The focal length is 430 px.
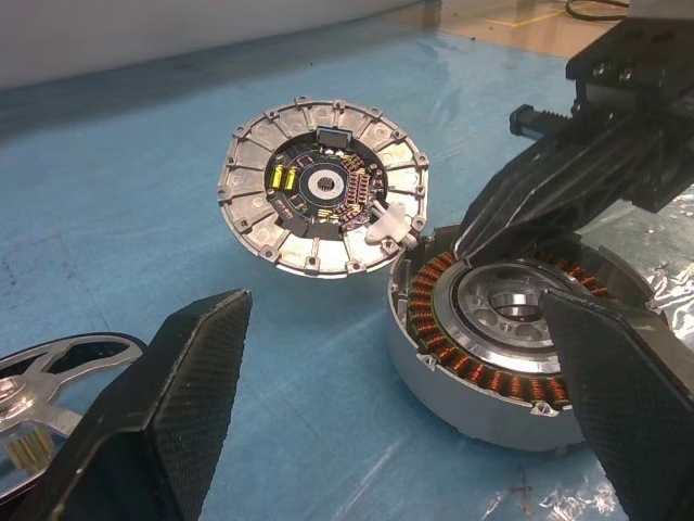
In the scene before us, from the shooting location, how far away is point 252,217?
175 millimetres

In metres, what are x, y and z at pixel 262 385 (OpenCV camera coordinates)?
(-0.034, 0.048, 0.168)

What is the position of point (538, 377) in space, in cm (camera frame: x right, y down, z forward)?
(5.9, 3.5, 13.1)

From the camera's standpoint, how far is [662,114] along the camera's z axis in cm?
13.4

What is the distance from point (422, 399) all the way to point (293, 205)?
0.095m

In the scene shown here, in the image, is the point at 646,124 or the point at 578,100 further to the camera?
the point at 578,100

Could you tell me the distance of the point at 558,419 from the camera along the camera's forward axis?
12.2 cm

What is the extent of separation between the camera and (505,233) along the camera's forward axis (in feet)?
0.448

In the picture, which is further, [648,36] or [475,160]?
[475,160]

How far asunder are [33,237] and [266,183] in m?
0.170

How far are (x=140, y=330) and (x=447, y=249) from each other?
0.463 ft

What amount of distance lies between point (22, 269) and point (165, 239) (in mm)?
76

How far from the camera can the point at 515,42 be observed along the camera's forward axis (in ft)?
1.914

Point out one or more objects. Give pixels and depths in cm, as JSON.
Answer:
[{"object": "housing", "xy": [511, 338], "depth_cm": 14.1}, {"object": "rotor", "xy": [55, 373], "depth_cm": 15.0}]

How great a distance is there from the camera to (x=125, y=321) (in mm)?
196

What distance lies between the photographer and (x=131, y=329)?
192 mm

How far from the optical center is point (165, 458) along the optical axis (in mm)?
61

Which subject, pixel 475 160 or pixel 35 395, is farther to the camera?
pixel 475 160
